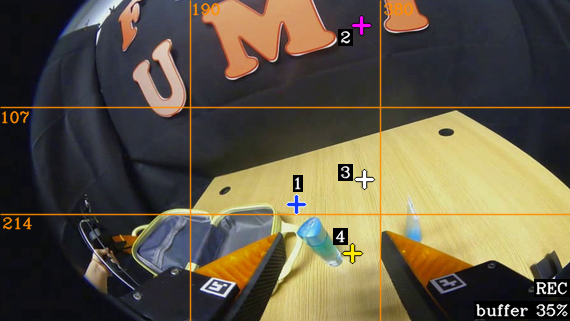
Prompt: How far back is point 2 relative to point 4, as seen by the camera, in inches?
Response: 3.8 in

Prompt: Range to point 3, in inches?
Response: 19.5 in

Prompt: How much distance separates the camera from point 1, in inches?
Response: 20.9 in

